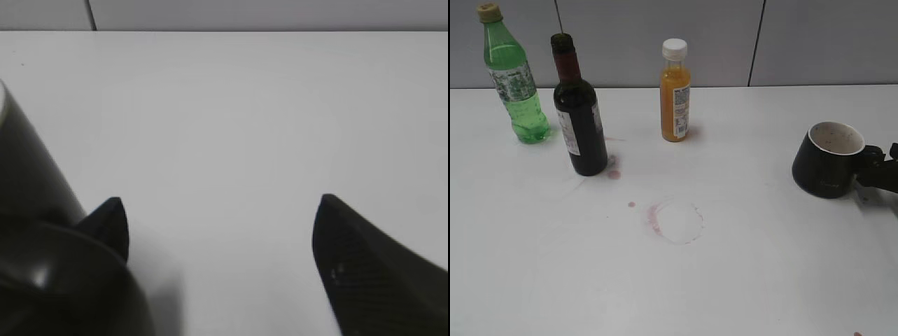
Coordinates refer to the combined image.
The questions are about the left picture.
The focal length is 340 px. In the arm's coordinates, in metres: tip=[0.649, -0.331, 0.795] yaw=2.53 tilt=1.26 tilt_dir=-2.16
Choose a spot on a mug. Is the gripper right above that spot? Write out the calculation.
Mug: pixel (28, 190)
Going straight down, the gripper lands at: (226, 272)
Offset right in the image ~ -0.044 m
Offset up in the image ~ -0.016 m, ignoring height (the point only appears above the landing spot because of the viewpoint)
Image right, in the arm's axes = (cos(yaw), sin(yaw)) = (cos(2.53), sin(2.53)) = (-0.819, 0.574)
Image up, in the arm's axes = (-sin(yaw), cos(yaw)) = (-0.574, -0.819)
Move = offset right * image right + offset up * image up = -0.044 * (-0.819, 0.574) + (-0.016) * (-0.574, -0.819) = (0.045, -0.012) m
Target = tip + move = (0.649, -0.331) + (0.045, -0.012) = (0.694, -0.343) m
Distance to move = sqrt(0.045**2 + (-0.012)**2) = 0.047 m
Lined up (within 0.02 m)? 0.047 >= 0.02, so no
